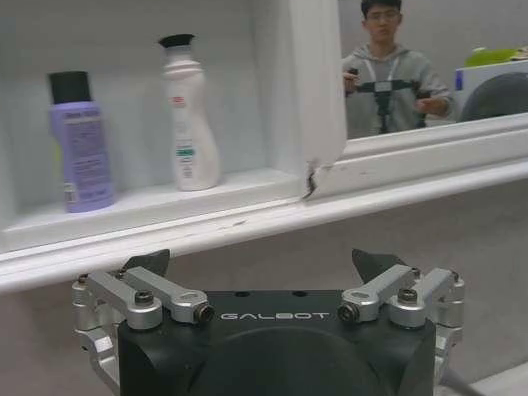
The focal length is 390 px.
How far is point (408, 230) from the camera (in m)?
0.560
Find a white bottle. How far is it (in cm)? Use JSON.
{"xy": [196, 158], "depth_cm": 37.8}
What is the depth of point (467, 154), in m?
0.429
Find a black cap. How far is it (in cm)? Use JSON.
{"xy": [70, 85], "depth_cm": 33.6}
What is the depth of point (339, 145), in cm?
37.8
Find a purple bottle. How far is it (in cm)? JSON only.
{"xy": [76, 123], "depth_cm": 33.4}
